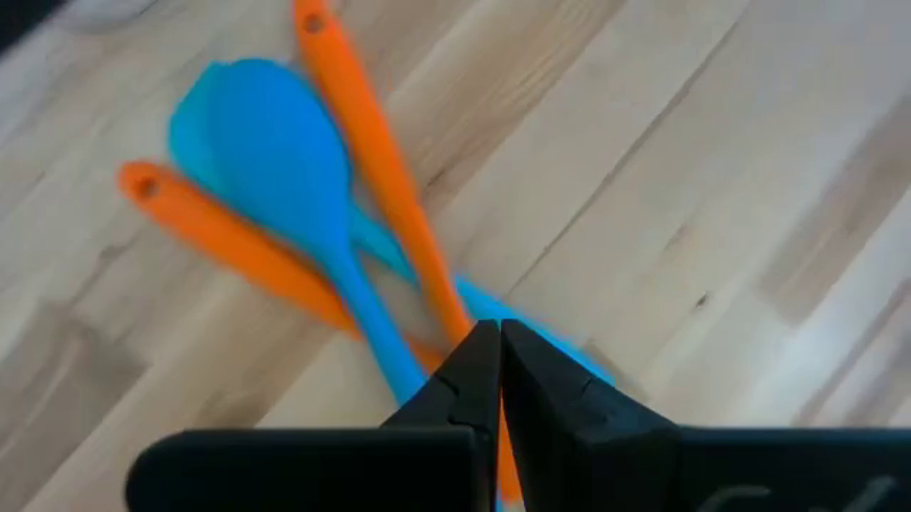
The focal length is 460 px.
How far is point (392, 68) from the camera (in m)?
0.171
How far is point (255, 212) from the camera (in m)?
0.164
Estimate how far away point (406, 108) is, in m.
0.174
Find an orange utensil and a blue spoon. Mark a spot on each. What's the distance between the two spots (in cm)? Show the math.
Orange utensil: at (162, 194), depth ≈ 15.3 cm
Blue spoon: at (279, 157), depth ≈ 16.3 cm
Offset in the image plane ≈ 3.9 cm
Depth offset = 16.3 - 15.3 = 1.0 cm
Total distance = sqrt(offset in the image plane^2 + depth offset^2) = sqrt(3.9^2 + 1.0^2) = 4.0 cm
